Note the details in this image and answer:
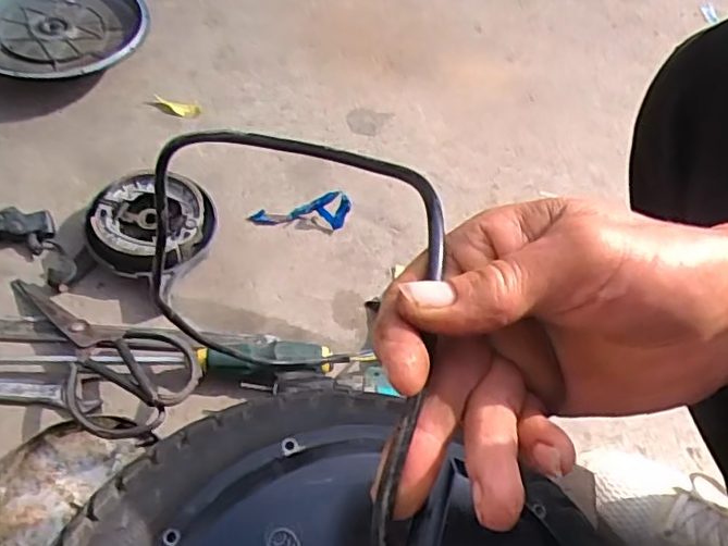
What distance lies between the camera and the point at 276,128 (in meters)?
0.813

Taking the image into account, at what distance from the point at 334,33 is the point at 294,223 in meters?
0.348

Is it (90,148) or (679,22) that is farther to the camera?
(679,22)

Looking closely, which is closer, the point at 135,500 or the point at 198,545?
the point at 198,545

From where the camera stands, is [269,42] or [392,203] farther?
[269,42]

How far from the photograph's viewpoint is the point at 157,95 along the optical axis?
31.00 inches

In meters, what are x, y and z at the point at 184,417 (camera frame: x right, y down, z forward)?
(-0.156, 0.125, 0.580)

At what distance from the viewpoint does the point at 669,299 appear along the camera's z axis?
205 mm

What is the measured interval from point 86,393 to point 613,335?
1.616ft

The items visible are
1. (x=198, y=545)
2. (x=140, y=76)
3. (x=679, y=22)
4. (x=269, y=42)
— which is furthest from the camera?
(x=679, y=22)

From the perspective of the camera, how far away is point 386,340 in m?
0.204

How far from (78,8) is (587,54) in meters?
0.739

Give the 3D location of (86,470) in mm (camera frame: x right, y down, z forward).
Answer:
(-224, 160, 538)

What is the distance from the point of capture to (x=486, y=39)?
0.978 meters

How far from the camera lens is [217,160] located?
73.2 centimetres

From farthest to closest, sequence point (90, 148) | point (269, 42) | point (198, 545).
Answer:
point (269, 42), point (90, 148), point (198, 545)

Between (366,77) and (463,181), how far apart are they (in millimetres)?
196

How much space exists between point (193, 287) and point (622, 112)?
65.6 cm

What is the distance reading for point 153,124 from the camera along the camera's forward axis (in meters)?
0.765

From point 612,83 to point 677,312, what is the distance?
36.06 inches

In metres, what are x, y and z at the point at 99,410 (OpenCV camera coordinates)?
(-0.225, 0.117, 0.568)

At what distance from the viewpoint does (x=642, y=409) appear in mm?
245

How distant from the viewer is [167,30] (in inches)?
33.41
